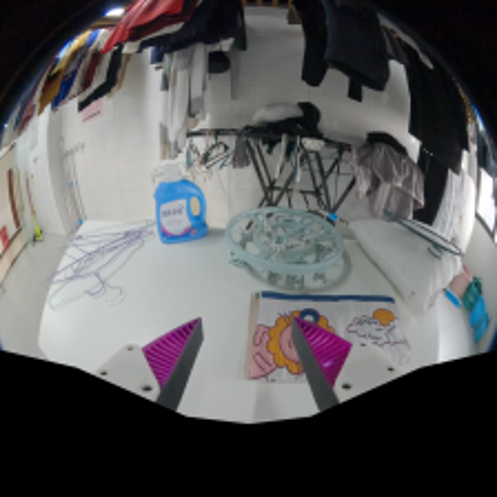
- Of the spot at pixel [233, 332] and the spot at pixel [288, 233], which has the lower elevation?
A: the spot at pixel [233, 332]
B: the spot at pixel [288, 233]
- A
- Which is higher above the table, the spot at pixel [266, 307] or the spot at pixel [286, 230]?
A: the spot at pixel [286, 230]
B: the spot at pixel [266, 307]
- A
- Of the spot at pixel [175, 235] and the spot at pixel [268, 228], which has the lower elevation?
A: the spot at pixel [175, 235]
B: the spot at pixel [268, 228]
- A
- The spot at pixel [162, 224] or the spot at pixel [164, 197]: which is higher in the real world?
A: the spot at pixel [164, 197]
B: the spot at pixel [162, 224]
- A
